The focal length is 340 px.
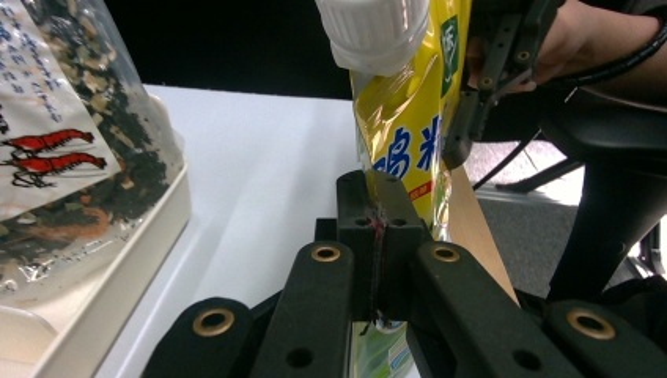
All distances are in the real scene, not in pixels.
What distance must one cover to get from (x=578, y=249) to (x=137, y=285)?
16.08 inches

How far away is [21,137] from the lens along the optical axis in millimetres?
172

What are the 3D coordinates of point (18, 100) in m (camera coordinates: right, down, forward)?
(-0.156, -0.044, 0.168)

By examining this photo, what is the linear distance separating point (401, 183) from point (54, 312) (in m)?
0.222

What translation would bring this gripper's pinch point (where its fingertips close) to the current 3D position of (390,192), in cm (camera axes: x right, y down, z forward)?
(0.7, -0.6, -1.7)

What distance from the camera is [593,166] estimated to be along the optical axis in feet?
1.037

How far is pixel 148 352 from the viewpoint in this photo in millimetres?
189

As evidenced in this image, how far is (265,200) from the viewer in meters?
0.291

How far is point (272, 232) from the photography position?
264mm

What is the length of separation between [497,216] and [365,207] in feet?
4.141

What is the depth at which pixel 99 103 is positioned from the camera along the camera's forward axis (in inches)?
7.50

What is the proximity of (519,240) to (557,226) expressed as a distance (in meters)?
0.183

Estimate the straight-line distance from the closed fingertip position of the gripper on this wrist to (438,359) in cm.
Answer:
5.3

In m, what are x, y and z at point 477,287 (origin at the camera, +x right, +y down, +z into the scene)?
(0.027, 0.018, 0.064)

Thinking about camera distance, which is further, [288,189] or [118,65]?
[288,189]

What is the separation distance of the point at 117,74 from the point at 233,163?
0.144m

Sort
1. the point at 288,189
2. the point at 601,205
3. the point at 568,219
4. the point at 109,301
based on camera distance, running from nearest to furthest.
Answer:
the point at 109,301 → the point at 288,189 → the point at 601,205 → the point at 568,219

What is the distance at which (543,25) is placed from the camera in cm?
18.6

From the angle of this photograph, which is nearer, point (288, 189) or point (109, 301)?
point (109, 301)

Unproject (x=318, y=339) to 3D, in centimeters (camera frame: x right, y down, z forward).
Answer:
(-0.2, 2.3, 5.2)

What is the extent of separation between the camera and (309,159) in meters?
0.342

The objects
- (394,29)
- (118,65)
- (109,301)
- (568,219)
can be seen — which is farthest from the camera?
(568,219)

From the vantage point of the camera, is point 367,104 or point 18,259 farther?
point 18,259

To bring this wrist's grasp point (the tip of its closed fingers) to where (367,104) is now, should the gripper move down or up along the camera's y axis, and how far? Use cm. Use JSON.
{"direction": "up", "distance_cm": 3.5}

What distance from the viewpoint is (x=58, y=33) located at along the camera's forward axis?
0.174m

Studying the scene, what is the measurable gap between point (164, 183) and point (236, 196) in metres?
0.072

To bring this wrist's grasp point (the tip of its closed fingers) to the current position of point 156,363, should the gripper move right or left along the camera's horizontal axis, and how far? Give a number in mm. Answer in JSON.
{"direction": "left", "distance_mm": 35}
